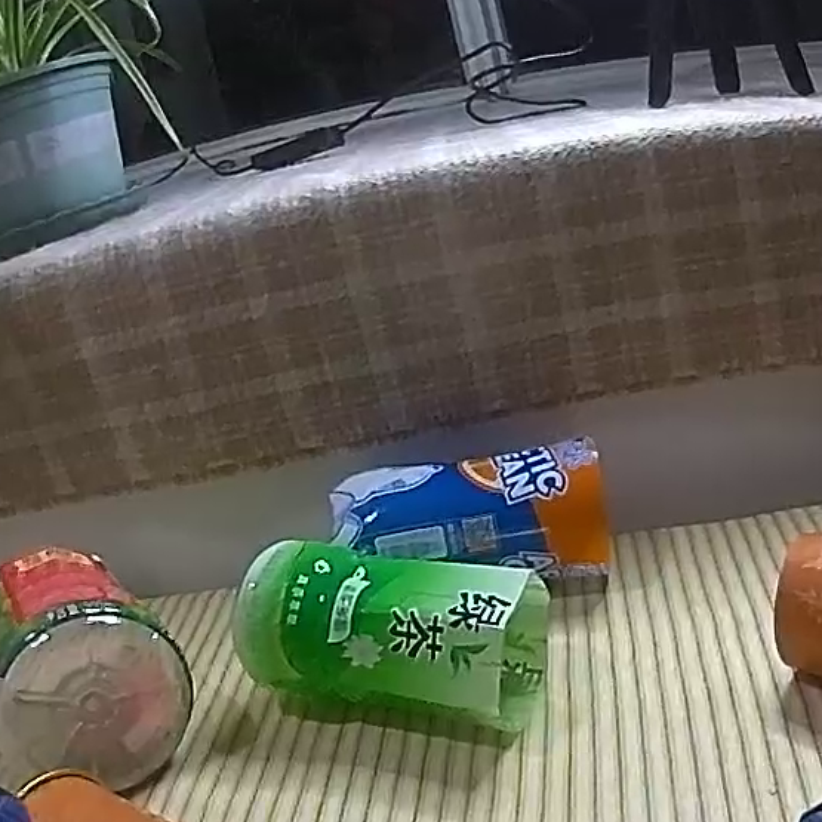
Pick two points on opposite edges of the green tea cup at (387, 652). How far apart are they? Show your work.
True span ~ 5.9 cm
Opposite edges: (380, 707), (400, 557)
Apparent span = sqrt((400 - 380)**2 + (707 - 557)**2) = 151 px
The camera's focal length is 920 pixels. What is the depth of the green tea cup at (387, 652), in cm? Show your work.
Depth = focal length * true span / apparent span = 920 * 5.9 / 151 = 35.9 cm
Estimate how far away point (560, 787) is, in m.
0.318
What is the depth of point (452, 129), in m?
0.542
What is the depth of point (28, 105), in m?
0.513
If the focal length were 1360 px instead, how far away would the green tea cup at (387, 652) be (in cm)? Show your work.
Depth = focal length * true span / apparent span = 1360 * 5.9 / 151 = 53.1 cm
